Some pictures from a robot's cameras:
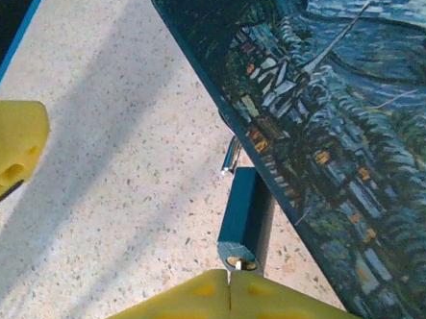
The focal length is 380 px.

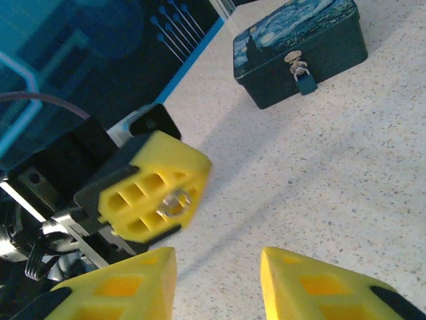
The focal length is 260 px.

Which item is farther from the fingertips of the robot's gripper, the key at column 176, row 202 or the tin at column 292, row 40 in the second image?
the tin
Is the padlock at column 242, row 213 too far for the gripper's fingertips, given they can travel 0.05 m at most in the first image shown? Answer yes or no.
no
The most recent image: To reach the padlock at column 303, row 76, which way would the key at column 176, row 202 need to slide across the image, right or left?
right
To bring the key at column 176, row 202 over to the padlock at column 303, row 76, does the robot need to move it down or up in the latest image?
up
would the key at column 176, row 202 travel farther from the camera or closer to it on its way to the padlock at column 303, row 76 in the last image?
farther
